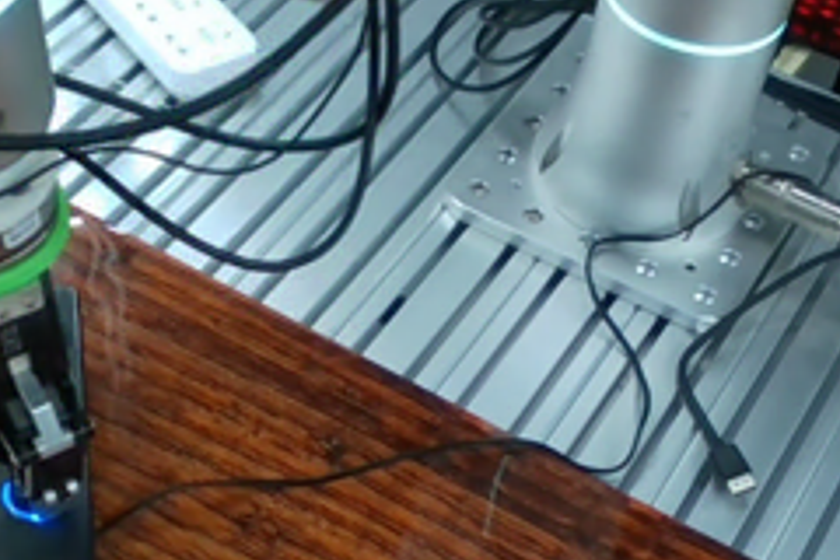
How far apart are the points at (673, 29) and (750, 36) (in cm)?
5.0
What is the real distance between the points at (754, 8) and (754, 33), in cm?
2.1
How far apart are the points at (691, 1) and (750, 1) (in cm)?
3.7
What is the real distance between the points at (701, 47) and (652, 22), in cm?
3.5
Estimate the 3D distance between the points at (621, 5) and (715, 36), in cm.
6.5
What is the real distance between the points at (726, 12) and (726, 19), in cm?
0.5
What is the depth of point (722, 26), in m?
1.00
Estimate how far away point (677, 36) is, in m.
1.01
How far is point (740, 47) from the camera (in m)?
1.01
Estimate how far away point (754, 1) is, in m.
0.99
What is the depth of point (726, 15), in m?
0.99
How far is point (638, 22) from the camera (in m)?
1.02
